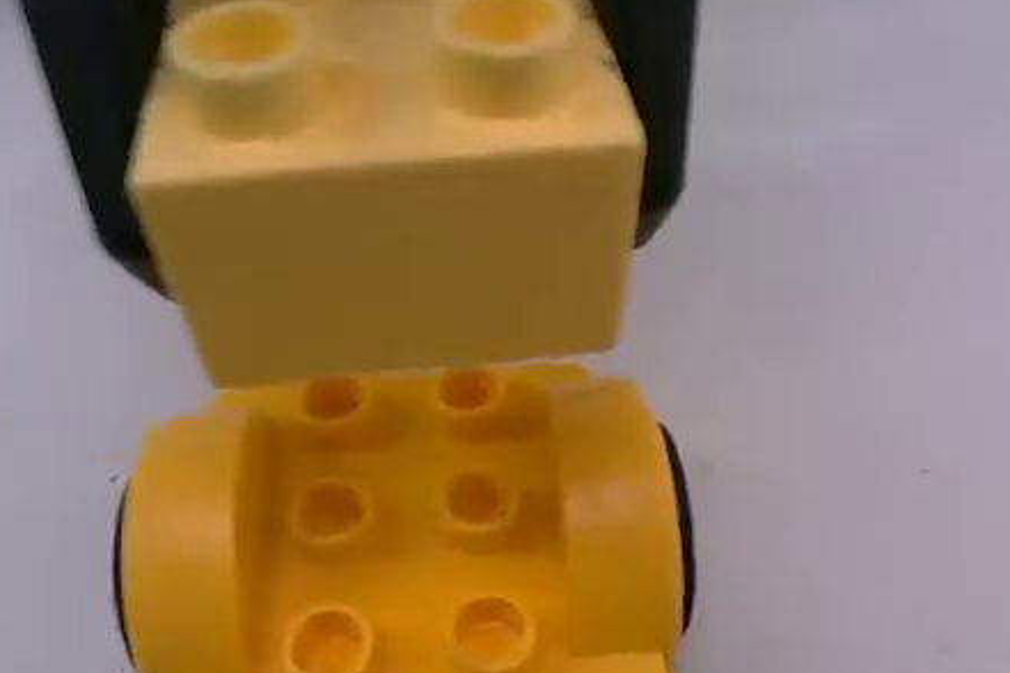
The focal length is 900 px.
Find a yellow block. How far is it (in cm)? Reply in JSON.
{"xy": [385, 175], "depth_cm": 5.8}
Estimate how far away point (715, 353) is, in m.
0.144
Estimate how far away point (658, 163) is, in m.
0.069
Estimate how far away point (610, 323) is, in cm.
6.9
